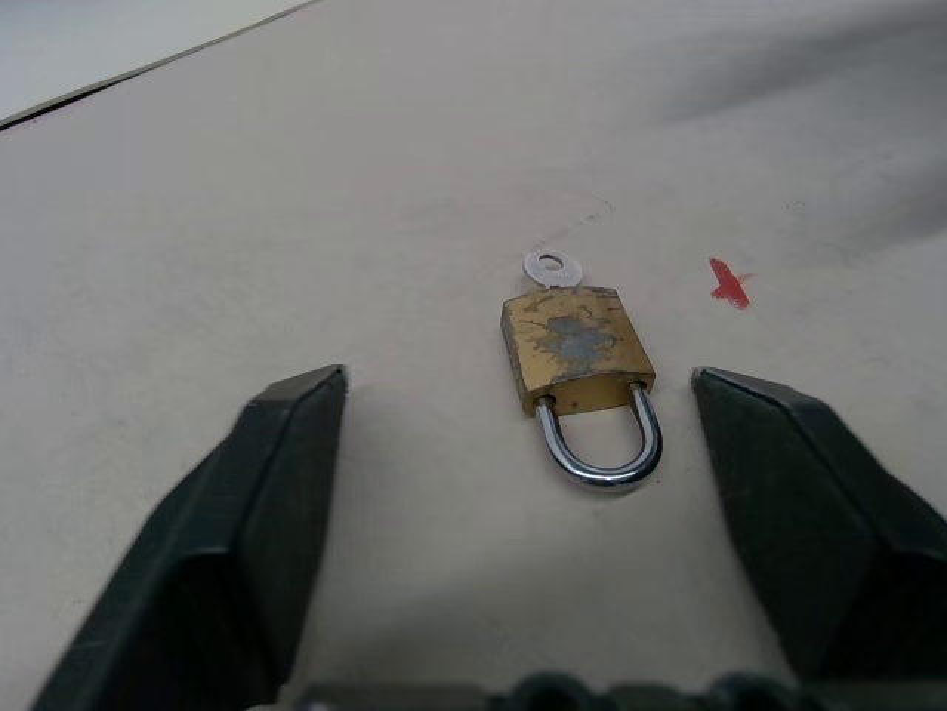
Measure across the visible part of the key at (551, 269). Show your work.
Physical size ≈ 1.2 cm
Opposite edges: (524, 269), (580, 269)
Apparent size = 580 - 524 = 56 px
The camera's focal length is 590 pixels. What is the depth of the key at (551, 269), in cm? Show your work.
Distance from the camera = focal length · physical size / apparent size = 590 · 1.2 / 56 = 12.6 cm
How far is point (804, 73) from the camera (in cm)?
17.7
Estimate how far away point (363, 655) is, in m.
0.078
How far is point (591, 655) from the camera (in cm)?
7.7
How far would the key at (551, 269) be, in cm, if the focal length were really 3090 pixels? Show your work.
Distance from the camera = focal length · physical size / apparent size = 3090 · 1.2 / 56 = 66.2 cm
